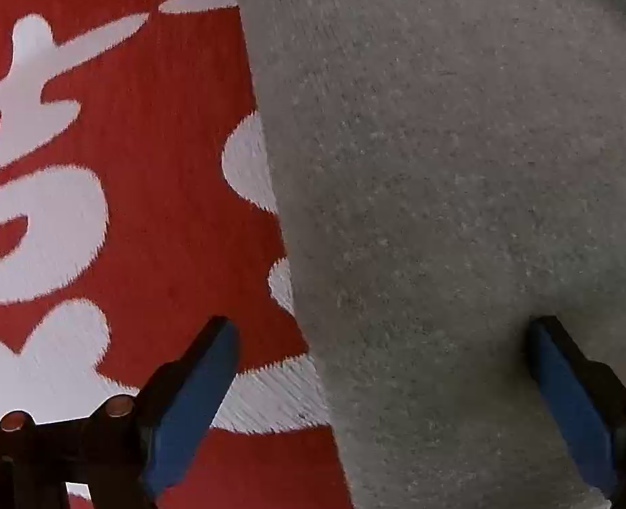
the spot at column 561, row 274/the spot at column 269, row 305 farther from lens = the spot at column 269, row 305
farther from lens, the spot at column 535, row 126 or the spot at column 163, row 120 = the spot at column 163, row 120
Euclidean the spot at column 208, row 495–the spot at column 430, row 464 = 3.5 inches
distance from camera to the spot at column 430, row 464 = 3.9 inches
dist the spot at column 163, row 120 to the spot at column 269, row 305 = 3.6 inches
